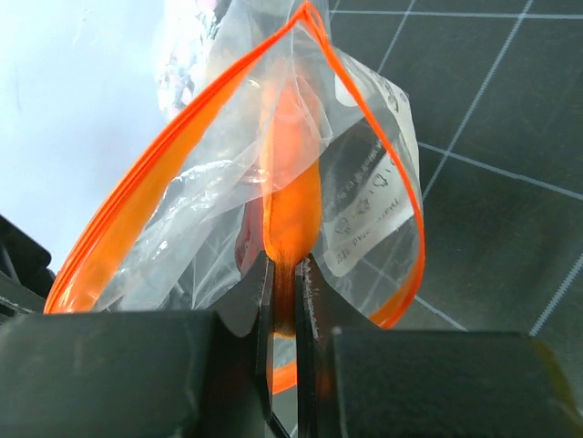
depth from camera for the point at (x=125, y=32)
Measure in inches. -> 24.0 inches
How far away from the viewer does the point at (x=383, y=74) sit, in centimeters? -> 33.2 centimeters
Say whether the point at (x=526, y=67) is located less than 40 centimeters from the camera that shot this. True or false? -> True
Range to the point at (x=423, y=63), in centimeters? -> 30.5 centimeters
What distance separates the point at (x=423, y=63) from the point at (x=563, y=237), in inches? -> 7.0 inches
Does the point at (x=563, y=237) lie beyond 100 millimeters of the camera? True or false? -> True
